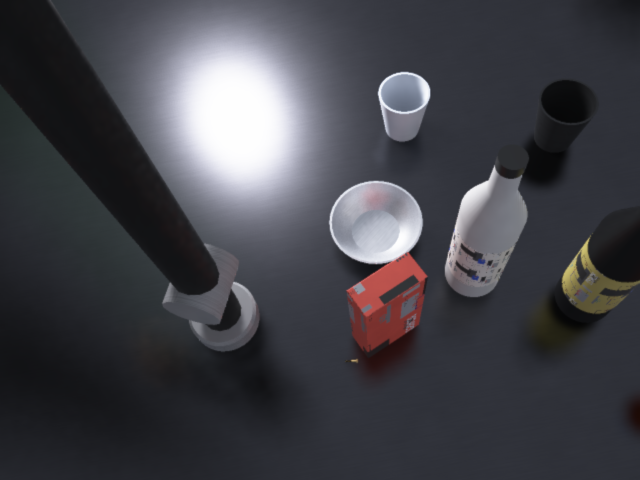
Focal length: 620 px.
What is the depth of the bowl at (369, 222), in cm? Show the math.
Actual size ≈ 13.2 cm
Edges: (330, 222), (421, 222)
Size in pixels = 421 - 330 = 91 px
Distance from the camera = focal length × actual size / size in pixels = 620 × 13.2 / 91 = 89.9 cm
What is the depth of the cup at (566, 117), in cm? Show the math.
Actual size ≈ 8.1 cm
Edges: (539, 96), (581, 130)
Size in pixels = √((581 - 539)² + (130 - 96)²) = 54 px
Distance from the camera = focal length × actual size / size in pixels = 620 × 8.1 / 54 = 93.0 cm
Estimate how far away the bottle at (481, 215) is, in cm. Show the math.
Actual size ≈ 7.2 cm
Edges: (460, 206), (519, 233)
Size in pixels = √((519 - 460)² + (233 - 206)²) = 65 px
Distance from the camera = focal length × actual size / size in pixels = 620 × 7.2 / 65 = 68.7 cm
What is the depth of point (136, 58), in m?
1.11
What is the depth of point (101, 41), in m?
1.14
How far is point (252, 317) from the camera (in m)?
0.85
